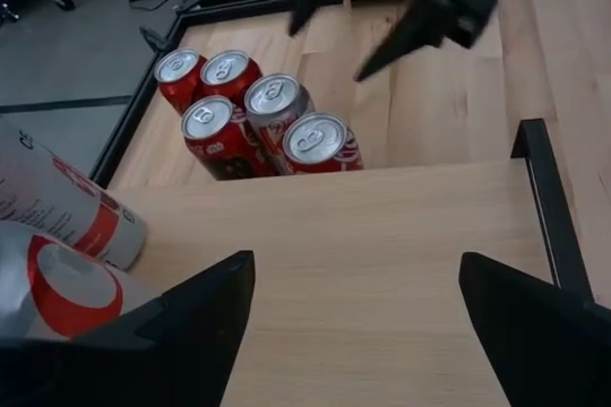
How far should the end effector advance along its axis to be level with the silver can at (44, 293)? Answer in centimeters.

Around 0.9 centimeters forward.

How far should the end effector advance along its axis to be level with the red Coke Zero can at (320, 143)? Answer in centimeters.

Around 20.4 centimeters forward.

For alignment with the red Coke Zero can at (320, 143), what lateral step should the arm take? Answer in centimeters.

Looks like 1.6 centimeters to the left.

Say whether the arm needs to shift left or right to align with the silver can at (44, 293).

My answer: left.

